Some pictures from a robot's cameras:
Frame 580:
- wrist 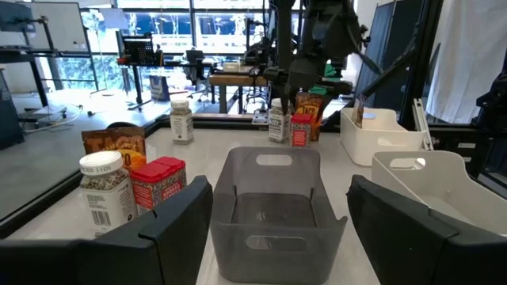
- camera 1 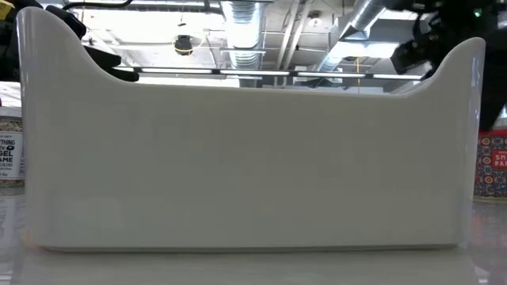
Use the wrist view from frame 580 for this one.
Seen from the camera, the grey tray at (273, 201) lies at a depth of 0.4 m.
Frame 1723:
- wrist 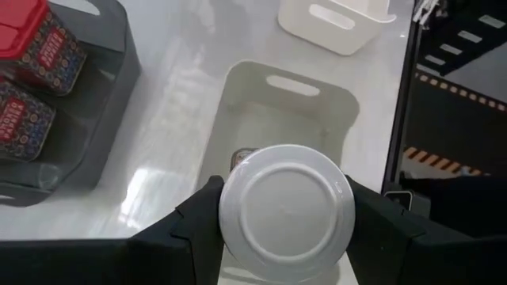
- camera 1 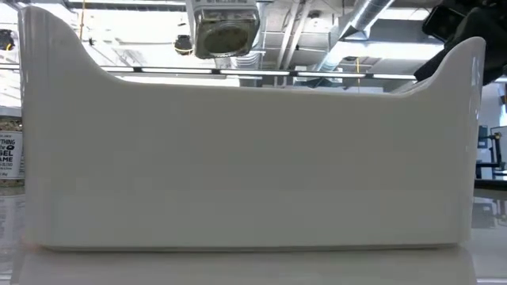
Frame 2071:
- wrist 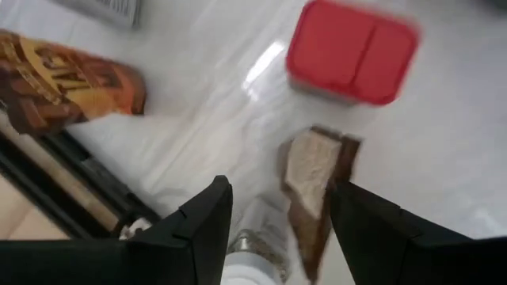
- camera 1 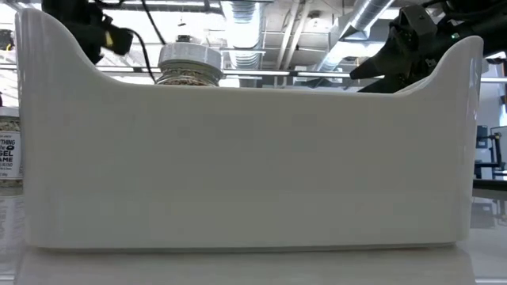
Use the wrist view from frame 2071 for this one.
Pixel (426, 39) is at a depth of 0.2 m.
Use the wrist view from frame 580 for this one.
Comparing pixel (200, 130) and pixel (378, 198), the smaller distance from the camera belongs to pixel (378, 198).
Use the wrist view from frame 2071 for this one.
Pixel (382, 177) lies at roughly 0.2 m from the camera.
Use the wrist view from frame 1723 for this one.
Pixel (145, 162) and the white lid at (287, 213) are 0.2 m apart.
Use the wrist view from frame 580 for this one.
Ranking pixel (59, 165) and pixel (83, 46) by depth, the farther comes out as pixel (83, 46).
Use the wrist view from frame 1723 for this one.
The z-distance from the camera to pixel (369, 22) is 0.3 m.
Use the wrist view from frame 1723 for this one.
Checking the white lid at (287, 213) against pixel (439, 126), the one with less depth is the white lid at (287, 213).
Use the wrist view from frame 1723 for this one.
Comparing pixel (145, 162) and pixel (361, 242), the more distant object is pixel (145, 162).
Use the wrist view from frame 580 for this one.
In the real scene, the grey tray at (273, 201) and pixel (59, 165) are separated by 2.8 m, point to point.
